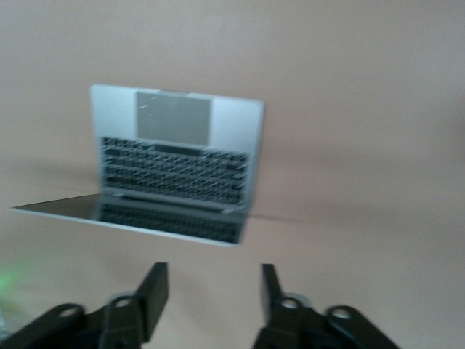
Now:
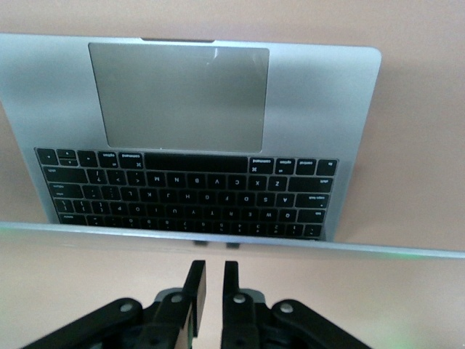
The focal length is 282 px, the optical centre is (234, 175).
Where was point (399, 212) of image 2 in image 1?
[289, 190]
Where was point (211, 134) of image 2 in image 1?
[187, 136]
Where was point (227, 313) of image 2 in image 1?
on the gripper
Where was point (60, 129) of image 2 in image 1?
[116, 128]
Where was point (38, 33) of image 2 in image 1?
[116, 85]
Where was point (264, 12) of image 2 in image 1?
[212, 83]
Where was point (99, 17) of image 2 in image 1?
[143, 80]
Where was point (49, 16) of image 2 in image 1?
[122, 78]
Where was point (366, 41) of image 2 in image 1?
[258, 97]
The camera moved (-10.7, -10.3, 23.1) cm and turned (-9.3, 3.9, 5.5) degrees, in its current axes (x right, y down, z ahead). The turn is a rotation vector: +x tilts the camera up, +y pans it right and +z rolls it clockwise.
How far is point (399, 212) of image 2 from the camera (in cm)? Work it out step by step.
Same point in image 1: (289, 190)
Lens distortion: small
With the camera's turn undone = (289, 190) rotated by (9.3, -3.9, -5.5) degrees = (269, 140)
Shift in x = 269 − 399 = -130 px
Pixels from centre = 269 − 234 = 35 px
Depth = (focal length × move right − pixels from centre × move ahead) / shift = (282 × (-10.7) − 35 × 23.1) / (-130) = (-3017.4 − 808.5) / (-130) = -3825.9 / (-130) = 29.4 cm
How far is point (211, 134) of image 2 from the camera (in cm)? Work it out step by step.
Same point in image 1: (187, 136)
Lens distortion: small
With the camera's turn undone = (187, 136) rotated by (9.3, -3.9, -5.5) degrees = (159, 93)
Shift in x = 159 − 211 = -52 px
Pixels from centre = 159 − 234 = -75 px
Depth = (focal length × move right − pixels from centre × move ahead) / shift = (282 × (-10.7) − (-75) × 23.1) / (-52) = (-3017.4 − (-1732.5)) / (-52) = -1284.9 / (-52) = 24.7 cm
